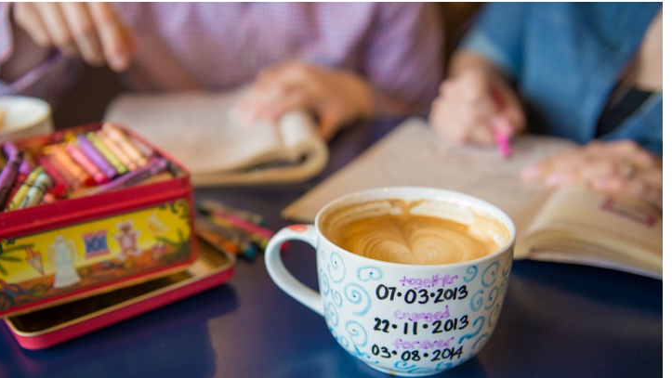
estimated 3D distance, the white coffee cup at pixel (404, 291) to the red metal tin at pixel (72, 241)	8.8 inches.
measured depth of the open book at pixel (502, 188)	33.9 inches.
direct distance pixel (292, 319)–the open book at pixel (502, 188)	10.8 inches.
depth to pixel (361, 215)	25.5 inches.
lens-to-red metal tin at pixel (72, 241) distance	25.2 inches.
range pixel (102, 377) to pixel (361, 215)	7.8 inches.
